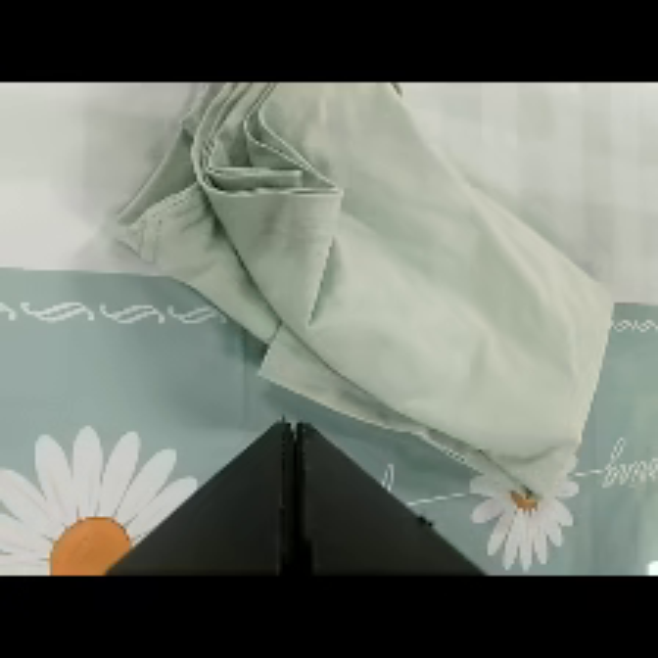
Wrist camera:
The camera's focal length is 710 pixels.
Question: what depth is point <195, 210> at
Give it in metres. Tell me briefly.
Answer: About 0.355 m.

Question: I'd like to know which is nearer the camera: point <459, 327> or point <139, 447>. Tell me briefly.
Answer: Point <139, 447>, I think.

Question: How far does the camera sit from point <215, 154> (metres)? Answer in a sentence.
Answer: I'd estimate 0.362 m.

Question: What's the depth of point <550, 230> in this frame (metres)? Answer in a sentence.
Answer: Its depth is about 0.516 m.

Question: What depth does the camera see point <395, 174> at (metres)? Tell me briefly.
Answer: Roughly 0.431 m.

